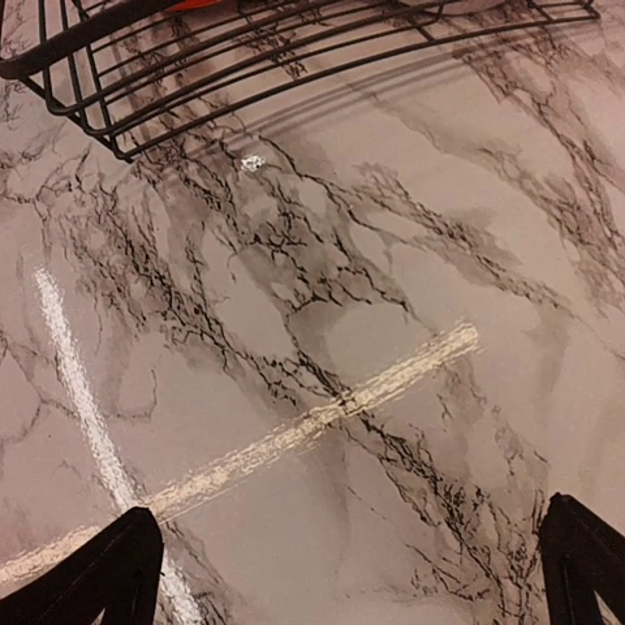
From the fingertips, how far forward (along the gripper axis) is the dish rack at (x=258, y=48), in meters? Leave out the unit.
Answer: 0.237
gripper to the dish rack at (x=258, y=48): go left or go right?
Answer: left
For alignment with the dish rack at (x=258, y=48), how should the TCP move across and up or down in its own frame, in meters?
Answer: left by 0.056; up by 0.125
